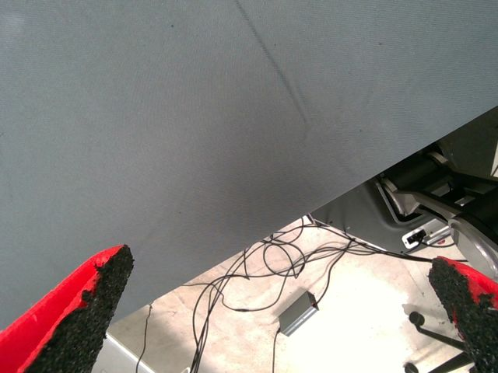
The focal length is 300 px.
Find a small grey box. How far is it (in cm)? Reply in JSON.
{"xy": [298, 312], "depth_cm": 141.1}
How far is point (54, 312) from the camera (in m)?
0.068
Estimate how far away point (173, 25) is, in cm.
19.8
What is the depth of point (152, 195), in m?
0.245
